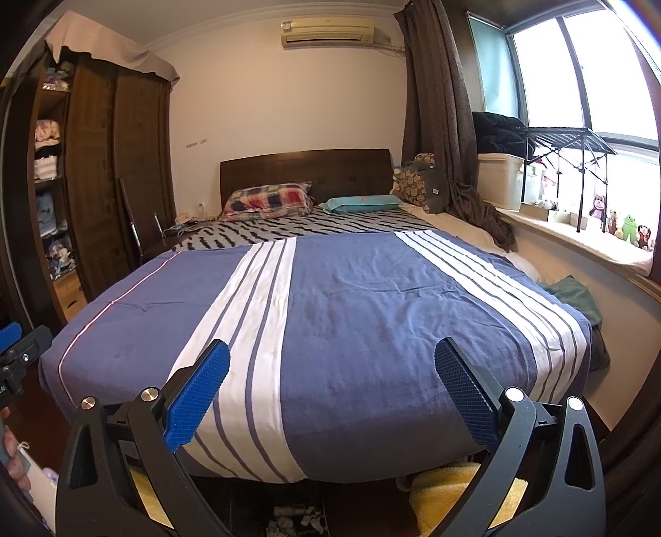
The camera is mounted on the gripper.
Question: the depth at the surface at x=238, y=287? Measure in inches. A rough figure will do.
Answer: I'd say 27 inches.

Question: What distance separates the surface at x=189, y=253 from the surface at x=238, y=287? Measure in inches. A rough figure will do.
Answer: It's about 22 inches.

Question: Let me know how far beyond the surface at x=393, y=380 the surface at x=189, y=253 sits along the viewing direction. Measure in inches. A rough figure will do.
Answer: 28 inches more distance.

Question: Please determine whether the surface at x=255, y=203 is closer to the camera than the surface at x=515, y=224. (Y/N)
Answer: N

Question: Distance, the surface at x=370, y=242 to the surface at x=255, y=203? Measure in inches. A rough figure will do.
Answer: My estimate is 41 inches.

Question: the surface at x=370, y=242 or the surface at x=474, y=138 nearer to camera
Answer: The surface at x=370, y=242.

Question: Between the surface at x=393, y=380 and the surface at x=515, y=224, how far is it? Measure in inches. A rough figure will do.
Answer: The distance is about 43 inches.

